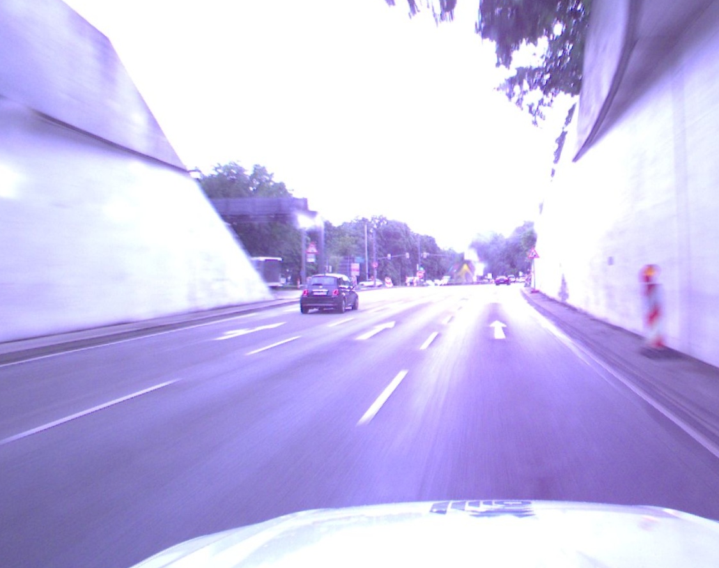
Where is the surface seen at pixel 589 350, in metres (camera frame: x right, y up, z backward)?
(4.31, -1.24, -11.01)

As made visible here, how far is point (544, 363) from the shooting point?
32.2ft

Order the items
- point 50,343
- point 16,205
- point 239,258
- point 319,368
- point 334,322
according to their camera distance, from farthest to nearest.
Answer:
point 239,258, point 334,322, point 16,205, point 50,343, point 319,368

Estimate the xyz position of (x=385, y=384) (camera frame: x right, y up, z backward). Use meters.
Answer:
(0.41, -1.30, -8.22)

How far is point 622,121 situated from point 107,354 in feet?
37.4

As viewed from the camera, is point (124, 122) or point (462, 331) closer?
point (462, 331)

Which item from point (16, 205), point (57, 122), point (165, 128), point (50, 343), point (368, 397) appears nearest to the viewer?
point (368, 397)

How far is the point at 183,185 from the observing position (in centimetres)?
2225

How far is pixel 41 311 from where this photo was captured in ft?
50.6

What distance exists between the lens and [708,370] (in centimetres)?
763

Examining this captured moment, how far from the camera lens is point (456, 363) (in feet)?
32.1

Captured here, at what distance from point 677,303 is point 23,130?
1388 cm

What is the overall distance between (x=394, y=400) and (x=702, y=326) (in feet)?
15.7

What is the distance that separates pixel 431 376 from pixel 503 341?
4.36 metres

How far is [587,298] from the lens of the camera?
718 inches

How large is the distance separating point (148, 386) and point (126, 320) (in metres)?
9.70

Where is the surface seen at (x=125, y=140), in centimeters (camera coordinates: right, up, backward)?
(-624, 391, -1853)

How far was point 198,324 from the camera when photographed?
17899mm

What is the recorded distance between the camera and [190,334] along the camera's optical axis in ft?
50.0

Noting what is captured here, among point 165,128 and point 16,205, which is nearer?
point 16,205

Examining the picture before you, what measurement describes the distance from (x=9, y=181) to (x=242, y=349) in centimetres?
653

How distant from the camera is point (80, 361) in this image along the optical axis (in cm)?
1105

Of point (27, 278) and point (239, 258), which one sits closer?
point (27, 278)
